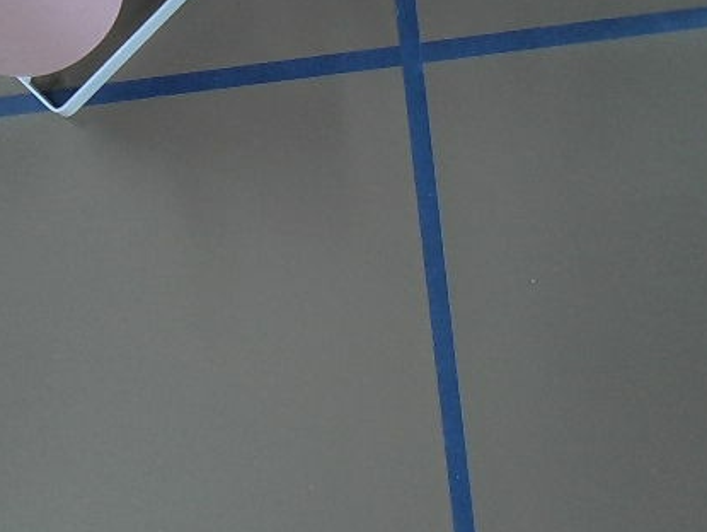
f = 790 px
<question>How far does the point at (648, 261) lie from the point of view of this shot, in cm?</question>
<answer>It's 38.7 centimetres away.</answer>
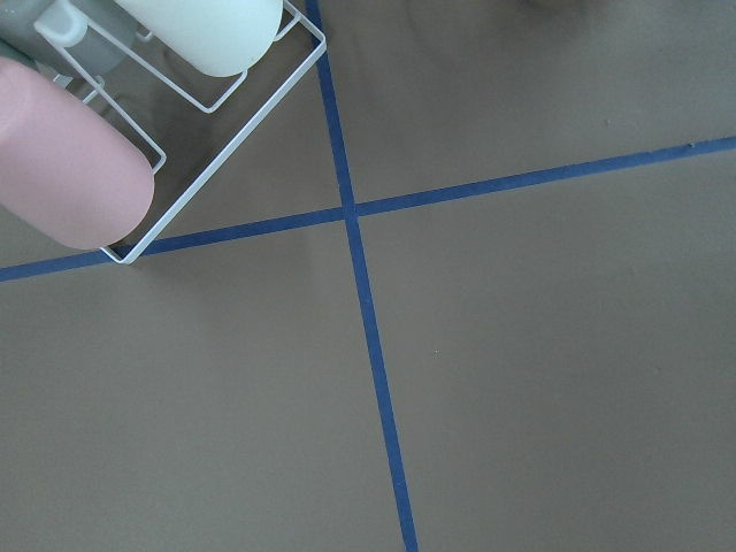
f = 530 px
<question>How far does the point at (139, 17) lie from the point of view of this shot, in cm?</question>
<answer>It's 27.4 centimetres away.</answer>
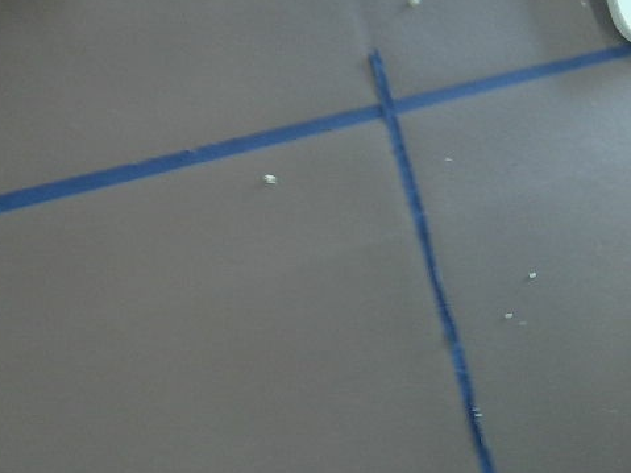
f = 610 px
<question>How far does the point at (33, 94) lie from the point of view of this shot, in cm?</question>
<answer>It's 32.9 centimetres away.</answer>
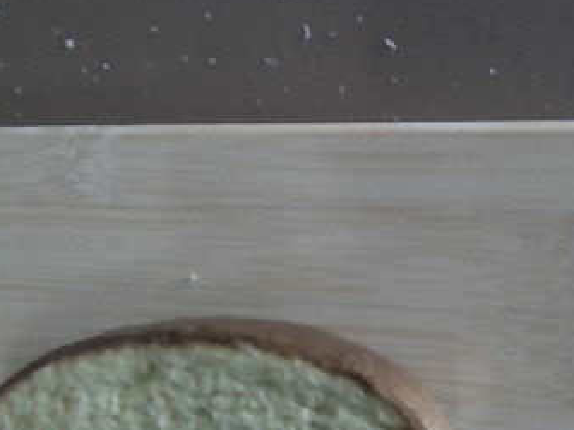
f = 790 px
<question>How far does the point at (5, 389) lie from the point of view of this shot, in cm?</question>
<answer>It's 16.7 centimetres away.</answer>
